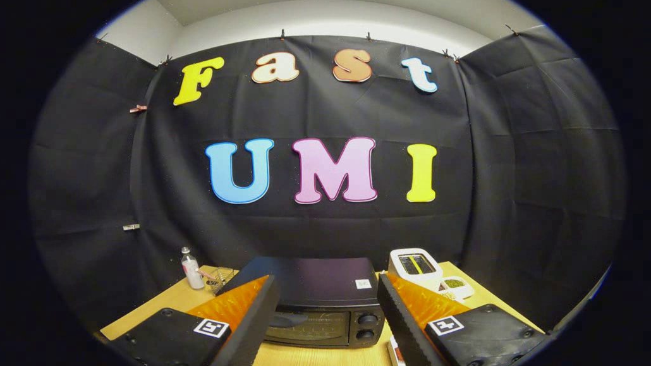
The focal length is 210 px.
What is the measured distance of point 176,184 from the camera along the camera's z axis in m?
0.792

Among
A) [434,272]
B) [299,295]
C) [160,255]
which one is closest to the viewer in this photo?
[299,295]

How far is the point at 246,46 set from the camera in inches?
33.25

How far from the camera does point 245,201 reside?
0.855 meters

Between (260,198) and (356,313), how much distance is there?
695 mm

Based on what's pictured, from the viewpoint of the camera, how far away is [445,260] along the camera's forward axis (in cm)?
89.8

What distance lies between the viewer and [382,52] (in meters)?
0.891

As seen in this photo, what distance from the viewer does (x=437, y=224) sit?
899mm

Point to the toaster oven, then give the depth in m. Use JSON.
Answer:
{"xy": [319, 311], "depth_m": 0.277}

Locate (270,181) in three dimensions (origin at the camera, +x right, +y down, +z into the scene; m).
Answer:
(-0.237, -0.008, 0.867)

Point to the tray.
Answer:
[398, 358]

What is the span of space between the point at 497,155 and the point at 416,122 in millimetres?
477

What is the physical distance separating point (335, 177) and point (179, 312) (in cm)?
83.9

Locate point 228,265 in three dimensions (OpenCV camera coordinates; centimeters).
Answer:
(-45.5, 43.4, 81.9)

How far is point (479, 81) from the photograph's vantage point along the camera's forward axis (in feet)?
2.582

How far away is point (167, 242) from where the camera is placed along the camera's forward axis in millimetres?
766

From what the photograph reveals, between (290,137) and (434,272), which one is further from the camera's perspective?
(290,137)

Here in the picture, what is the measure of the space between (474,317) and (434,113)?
3.579 ft

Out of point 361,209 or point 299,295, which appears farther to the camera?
point 361,209
